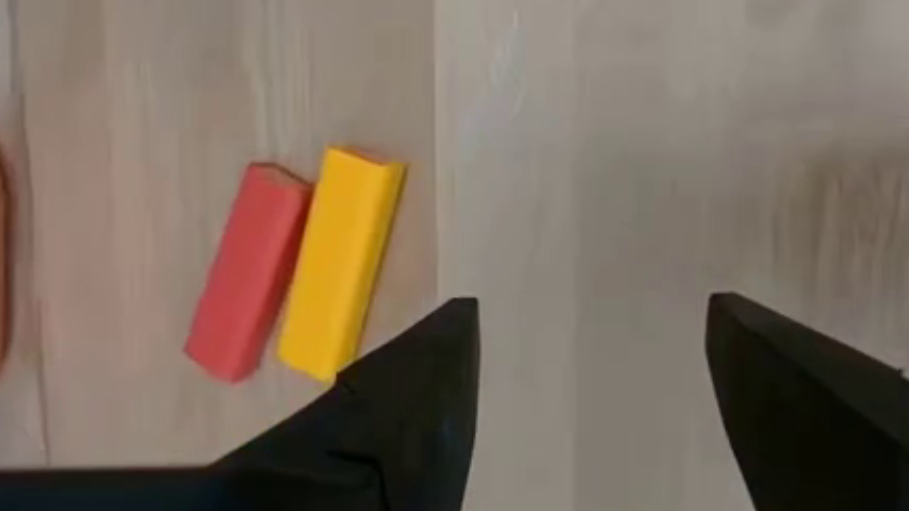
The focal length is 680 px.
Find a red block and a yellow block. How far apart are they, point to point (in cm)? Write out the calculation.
Red block: pixel (261, 239), depth ~ 22.7 cm
Yellow block: pixel (354, 201), depth ~ 21.2 cm
Offset across the image ~ 3.7 cm
Depth offset = 22.7 - 21.2 = 1.5 cm
Total distance = sqrt(offset across the image**2 + depth offset**2) = sqrt(3.7**2 + 1.5**2) = 4.0 cm
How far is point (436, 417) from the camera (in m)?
0.076
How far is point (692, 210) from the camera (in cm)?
19.2
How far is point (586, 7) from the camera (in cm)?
19.7
